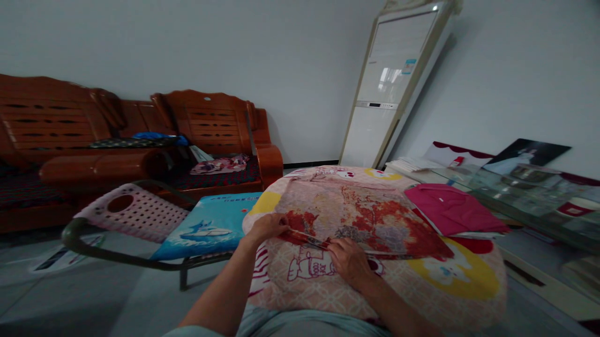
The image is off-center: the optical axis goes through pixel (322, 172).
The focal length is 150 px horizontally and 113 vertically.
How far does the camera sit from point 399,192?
711 mm

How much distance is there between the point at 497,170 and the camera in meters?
1.022

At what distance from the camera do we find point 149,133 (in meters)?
1.015

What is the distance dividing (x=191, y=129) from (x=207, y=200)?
85.7 centimetres

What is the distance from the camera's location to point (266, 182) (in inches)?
39.41

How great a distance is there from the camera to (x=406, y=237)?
463 mm

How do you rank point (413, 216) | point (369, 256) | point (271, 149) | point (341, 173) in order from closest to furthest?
1. point (369, 256)
2. point (413, 216)
3. point (341, 173)
4. point (271, 149)

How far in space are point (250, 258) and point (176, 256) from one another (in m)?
0.401

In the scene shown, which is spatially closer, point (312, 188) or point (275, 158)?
point (312, 188)

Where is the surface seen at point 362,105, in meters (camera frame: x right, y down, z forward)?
(0.372, -0.836, 1.385)

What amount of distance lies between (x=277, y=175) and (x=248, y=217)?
519 millimetres

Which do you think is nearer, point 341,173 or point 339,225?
point 339,225

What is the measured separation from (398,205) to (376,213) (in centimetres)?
12.7

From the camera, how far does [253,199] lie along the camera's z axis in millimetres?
709

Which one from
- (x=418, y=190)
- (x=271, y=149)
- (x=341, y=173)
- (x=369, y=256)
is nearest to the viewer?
(x=369, y=256)

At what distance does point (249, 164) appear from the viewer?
1184 mm

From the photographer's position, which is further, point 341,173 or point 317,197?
point 341,173

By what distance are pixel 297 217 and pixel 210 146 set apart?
3.864ft

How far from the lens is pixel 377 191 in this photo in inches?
27.85

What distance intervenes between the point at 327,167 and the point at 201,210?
26.19 inches

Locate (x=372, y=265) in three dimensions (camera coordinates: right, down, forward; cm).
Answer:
(12.7, 31.3, 37.4)

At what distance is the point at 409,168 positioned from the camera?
3.781ft

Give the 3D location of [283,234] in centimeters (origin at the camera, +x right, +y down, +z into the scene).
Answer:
(-11.3, 23.8, 43.1)
